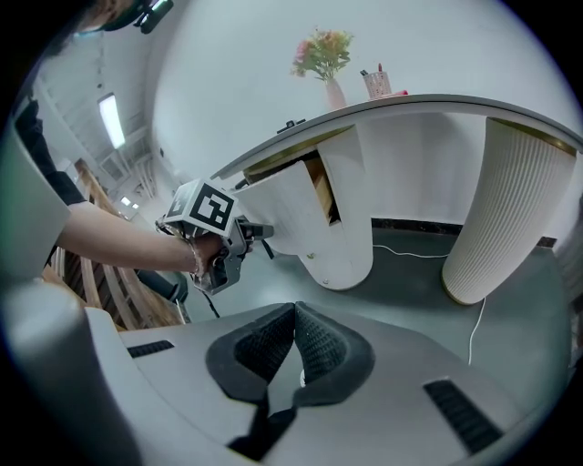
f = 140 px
Of the two, point (180,221) and point (335,204), which one is farther back?
(A) point (335,204) (B) point (180,221)
Answer:
A
Please report the distance between the lens and point (323,156).
(A) 28.1 centimetres (B) 17.9 centimetres (C) 11.4 centimetres
Answer:
A
I'd like the distance from the camera to point (363,177).
(A) 72.3 centimetres (B) 37.4 centimetres (C) 139.8 centimetres (D) 270.3 centimetres
Answer:
B
What's the z-distance of point (374,223) from the camera?
(A) 125.2 centimetres (B) 89.4 centimetres
Answer:
B
Guess how far point (328,297) is from the lens.
(A) 44.1 centimetres (B) 73.9 centimetres (C) 26.3 centimetres
Answer:
B
Give the 3D distance separating point (328,297) and point (323,156).
(A) 72.6 centimetres (B) 50.1 centimetres
Answer:
A
For this image, determine the depth of point (350,112).
(A) 14.1 centimetres (B) 25.2 centimetres (C) 7.9 centimetres
Answer:
A
